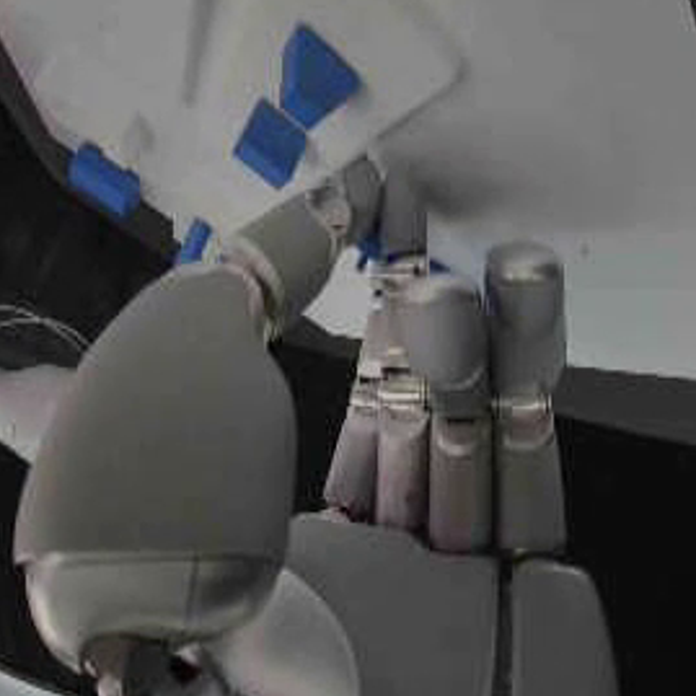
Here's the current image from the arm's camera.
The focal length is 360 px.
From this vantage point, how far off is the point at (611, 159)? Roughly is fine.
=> 3 in.
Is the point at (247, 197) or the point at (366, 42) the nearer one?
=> The point at (366, 42).
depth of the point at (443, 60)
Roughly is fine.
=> 3 in.
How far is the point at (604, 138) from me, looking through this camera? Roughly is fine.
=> 3 in.
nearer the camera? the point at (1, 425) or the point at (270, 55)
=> The point at (270, 55).
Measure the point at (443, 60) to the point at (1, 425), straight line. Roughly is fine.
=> 21 in.
